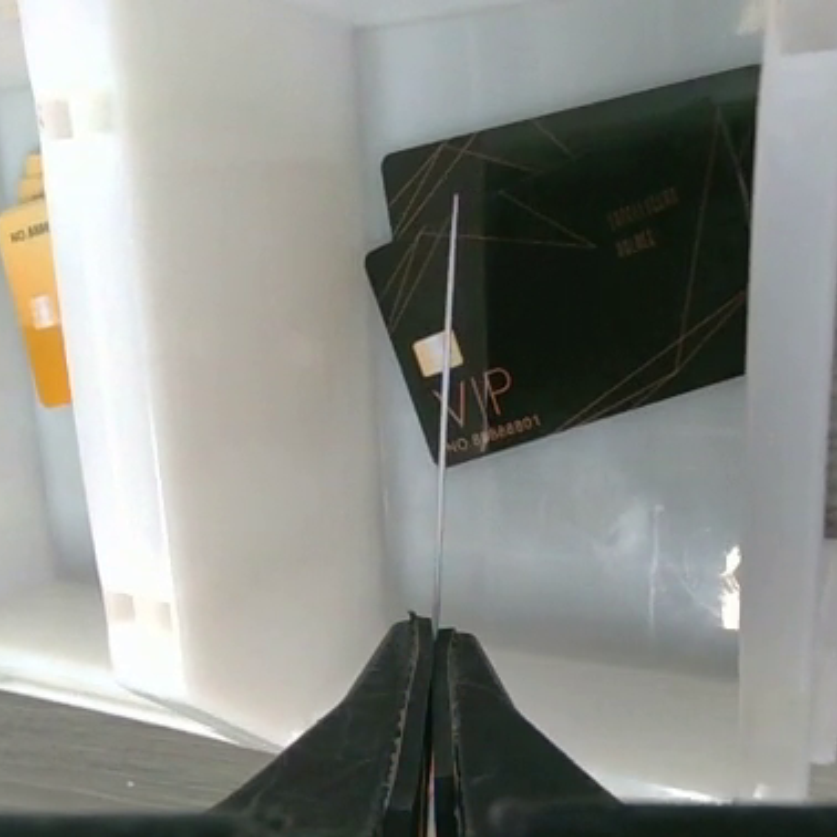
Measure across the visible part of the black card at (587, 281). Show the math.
Real size ≈ 6.4 cm
Edges: (545, 116), (621, 412)
Size in pixels = √((621 − 545)² + (412 − 116)²) = 306 px
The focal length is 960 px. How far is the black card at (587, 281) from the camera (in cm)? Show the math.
Distance from the camera = focal length × real size ÷ size in pixels = 960 × 6.4 ÷ 306 = 20.1 cm
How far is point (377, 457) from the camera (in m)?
0.241
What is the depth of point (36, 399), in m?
0.288
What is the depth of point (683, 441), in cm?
20.6
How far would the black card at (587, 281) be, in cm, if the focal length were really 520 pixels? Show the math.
Distance from the camera = focal length × real size ÷ size in pixels = 520 × 6.4 ÷ 306 = 10.9 cm
